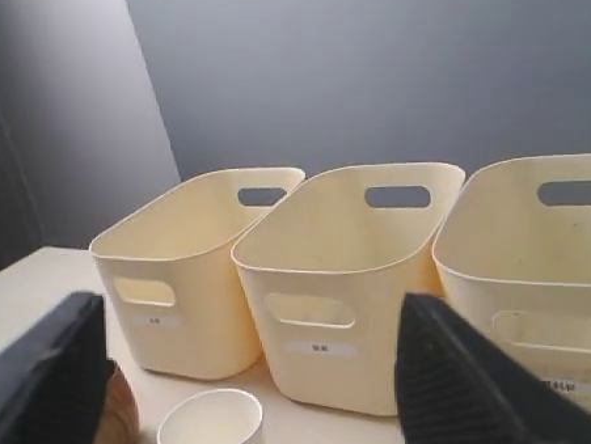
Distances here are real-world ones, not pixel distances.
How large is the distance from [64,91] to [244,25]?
644 mm

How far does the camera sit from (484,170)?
2.107ft

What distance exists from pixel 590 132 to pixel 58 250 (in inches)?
33.89

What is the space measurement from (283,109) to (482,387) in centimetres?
109.7

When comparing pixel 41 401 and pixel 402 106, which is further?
pixel 402 106

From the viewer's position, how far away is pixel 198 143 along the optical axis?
132.4cm

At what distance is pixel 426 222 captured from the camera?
714 mm

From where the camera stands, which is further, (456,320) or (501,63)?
(501,63)

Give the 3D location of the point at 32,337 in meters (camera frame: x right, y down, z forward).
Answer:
(-0.039, 0.017, 0.096)

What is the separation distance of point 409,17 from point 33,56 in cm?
102.5

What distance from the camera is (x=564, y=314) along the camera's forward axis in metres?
0.437

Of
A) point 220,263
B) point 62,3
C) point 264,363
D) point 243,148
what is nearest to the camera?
point 220,263

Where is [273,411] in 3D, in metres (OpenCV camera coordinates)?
(-0.021, 0.169, 0.596)

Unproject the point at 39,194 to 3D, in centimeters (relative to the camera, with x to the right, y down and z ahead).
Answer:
(-73.5, -7.8, 182.4)

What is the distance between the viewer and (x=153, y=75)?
130.7 centimetres

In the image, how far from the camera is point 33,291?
3.197ft

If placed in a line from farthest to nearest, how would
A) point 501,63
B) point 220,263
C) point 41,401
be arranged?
point 501,63, point 220,263, point 41,401

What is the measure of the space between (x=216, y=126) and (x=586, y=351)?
3.072 feet

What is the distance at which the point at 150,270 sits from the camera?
1.996 feet

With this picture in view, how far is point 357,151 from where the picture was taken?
1.115m

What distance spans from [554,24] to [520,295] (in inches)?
21.91

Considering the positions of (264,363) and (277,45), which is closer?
(264,363)

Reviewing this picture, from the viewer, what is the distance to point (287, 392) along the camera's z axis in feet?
1.972
